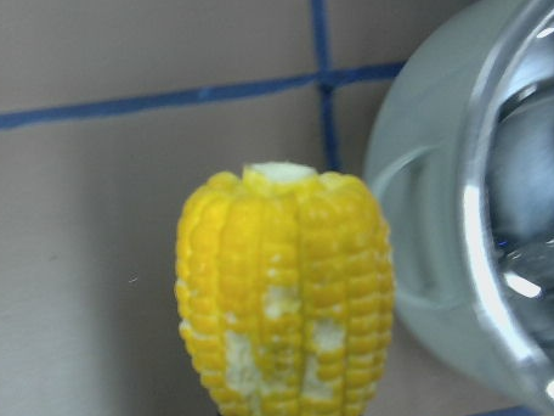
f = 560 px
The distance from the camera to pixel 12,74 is 33.3 cm.
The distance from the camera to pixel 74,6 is 33.9 cm.
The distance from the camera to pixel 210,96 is 35.5 cm.
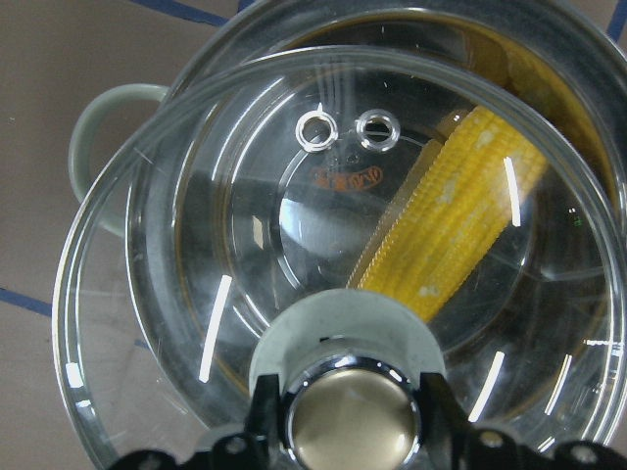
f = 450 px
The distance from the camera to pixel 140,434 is 36.2 cm.
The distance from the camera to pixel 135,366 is 35.3 cm.
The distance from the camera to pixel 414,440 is 14.0 cm.
